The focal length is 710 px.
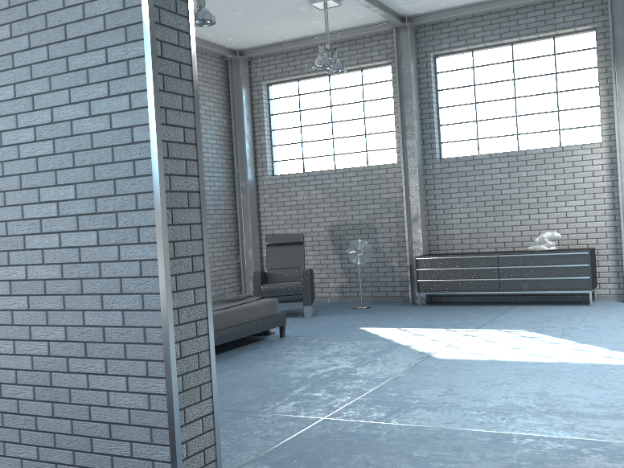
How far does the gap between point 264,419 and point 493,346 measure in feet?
8.89

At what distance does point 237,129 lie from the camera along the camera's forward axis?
11310 millimetres

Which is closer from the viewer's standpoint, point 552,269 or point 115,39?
point 115,39

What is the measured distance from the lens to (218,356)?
6801mm

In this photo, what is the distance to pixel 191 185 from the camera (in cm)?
321

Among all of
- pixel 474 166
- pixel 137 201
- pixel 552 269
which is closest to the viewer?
pixel 137 201

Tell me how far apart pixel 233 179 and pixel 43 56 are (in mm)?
8057

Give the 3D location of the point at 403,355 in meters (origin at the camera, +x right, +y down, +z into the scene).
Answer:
(0.80, 1.07, 6.27)

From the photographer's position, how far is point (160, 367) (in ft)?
10.0

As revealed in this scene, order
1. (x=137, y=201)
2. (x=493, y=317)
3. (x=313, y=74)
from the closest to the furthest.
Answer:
1. (x=137, y=201)
2. (x=493, y=317)
3. (x=313, y=74)

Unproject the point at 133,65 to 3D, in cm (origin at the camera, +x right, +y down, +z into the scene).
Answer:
(-76, -72, 306)

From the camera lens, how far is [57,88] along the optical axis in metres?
3.28

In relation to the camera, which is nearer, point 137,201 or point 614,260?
point 137,201

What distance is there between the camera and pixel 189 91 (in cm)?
322

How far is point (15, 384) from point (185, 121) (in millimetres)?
1534

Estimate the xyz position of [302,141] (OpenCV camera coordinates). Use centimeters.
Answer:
(-14, -146, 1122)

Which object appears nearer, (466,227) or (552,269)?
(552,269)

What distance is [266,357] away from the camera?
6593 mm

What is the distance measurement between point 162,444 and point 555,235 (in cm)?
694

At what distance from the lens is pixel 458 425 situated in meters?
4.05

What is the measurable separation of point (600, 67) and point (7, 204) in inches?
304

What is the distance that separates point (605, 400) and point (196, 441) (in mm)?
2614

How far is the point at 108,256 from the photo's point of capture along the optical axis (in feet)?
10.4
